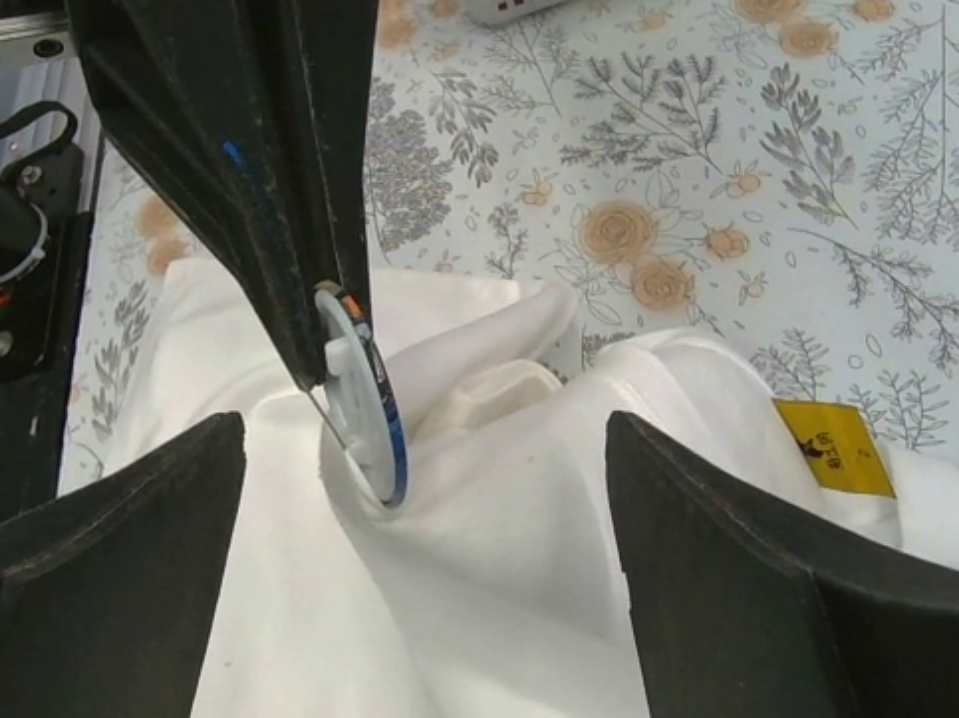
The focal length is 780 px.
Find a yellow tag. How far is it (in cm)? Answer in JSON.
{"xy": [832, 437], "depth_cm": 26.0}
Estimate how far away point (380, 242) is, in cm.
45.4
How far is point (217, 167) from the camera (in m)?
0.133
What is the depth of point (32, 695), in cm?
7.3
